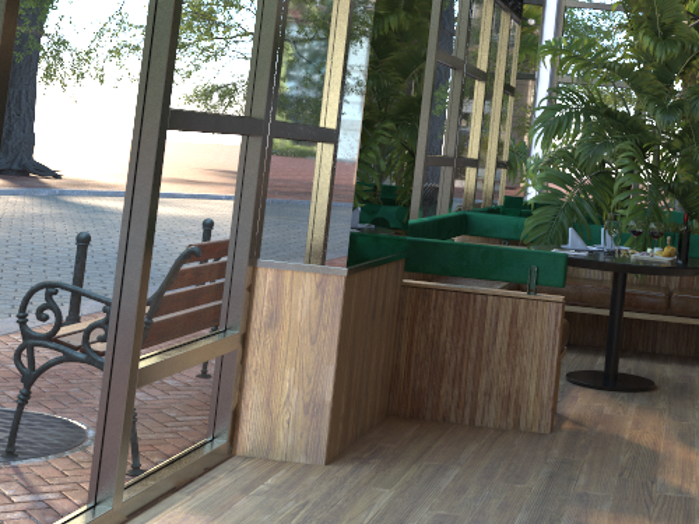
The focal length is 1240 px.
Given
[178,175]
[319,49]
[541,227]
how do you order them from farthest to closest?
[541,227], [319,49], [178,175]

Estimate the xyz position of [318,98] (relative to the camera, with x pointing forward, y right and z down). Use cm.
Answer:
(512, -13, -66)

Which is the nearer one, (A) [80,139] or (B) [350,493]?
(A) [80,139]

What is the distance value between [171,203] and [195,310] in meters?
0.52

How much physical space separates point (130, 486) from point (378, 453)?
123cm

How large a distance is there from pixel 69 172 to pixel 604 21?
988 centimetres

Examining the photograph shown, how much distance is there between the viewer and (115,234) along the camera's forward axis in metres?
4.16

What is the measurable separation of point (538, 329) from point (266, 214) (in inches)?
59.9

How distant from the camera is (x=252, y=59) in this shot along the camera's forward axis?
5.06 metres

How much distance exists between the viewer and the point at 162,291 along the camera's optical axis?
458 centimetres

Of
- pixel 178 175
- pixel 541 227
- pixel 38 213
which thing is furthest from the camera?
pixel 541 227

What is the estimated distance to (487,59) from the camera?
892cm

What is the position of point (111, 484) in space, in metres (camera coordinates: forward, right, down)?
(4.31, -0.73, 0.68)

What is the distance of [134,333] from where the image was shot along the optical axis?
4.27 metres

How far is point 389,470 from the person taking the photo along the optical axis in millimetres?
5191

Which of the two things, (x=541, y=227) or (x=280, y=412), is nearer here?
(x=280, y=412)

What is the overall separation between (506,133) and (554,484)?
4.23m

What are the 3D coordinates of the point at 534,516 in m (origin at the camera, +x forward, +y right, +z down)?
(4.65, 0.68, 0.92)

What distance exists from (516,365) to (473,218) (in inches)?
119

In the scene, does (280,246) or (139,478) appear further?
(280,246)

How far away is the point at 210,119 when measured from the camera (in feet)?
15.1

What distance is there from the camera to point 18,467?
382cm

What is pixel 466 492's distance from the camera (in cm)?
492
